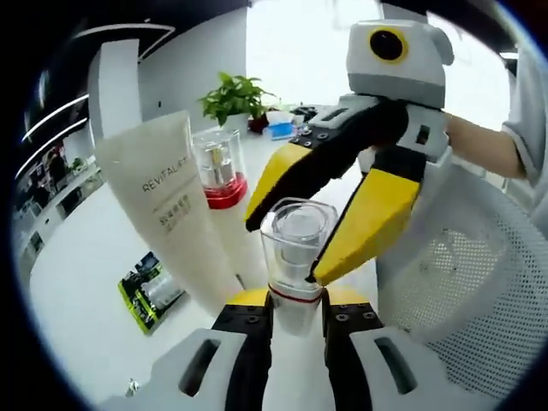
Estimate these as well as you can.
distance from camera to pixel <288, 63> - 164.3 cm
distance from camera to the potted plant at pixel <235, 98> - 70.4 cm
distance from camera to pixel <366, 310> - 7.7 cm
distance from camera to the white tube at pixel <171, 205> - 7.3 cm
